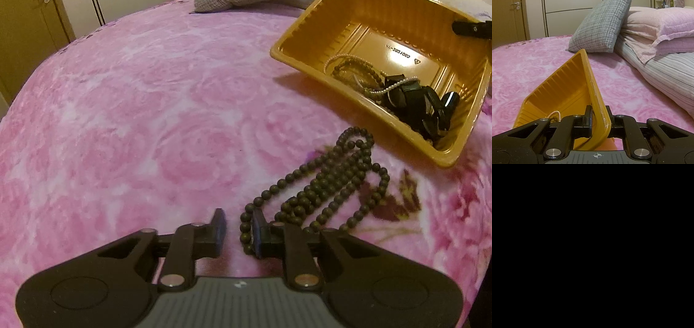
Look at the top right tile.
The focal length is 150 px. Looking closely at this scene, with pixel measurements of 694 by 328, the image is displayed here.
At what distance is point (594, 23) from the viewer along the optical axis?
2.216 feet

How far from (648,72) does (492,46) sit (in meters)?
2.438

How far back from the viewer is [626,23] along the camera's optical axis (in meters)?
0.696

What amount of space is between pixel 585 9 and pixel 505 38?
133.4 centimetres

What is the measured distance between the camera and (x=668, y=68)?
0.349 m

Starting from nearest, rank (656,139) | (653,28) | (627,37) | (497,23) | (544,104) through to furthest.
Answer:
(656,139), (544,104), (653,28), (627,37), (497,23)

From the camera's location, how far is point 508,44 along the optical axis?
3.988ft

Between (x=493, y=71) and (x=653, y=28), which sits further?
(x=493, y=71)

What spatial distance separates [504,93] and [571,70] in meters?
0.332

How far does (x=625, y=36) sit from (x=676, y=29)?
311 millimetres

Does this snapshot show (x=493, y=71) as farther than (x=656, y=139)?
Yes

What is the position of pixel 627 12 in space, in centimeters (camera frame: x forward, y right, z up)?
(68.2, 17.0, 34.7)

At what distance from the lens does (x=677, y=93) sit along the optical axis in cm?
30.6

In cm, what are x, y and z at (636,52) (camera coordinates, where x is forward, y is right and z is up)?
(53.3, 15.9, 10.9)

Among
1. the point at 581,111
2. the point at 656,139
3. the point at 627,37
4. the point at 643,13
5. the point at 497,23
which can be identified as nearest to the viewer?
the point at 656,139

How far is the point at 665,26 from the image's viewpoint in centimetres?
41.1

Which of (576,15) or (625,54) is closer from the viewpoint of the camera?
(625,54)

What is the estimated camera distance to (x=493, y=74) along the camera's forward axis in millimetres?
644

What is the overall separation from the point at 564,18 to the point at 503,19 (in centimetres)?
97.4

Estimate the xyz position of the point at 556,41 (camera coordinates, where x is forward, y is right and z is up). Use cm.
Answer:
(115.4, -29.7, 32.3)

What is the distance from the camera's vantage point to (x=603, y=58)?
723 millimetres

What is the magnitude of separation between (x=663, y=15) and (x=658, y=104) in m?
0.309

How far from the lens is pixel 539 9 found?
6.305 ft
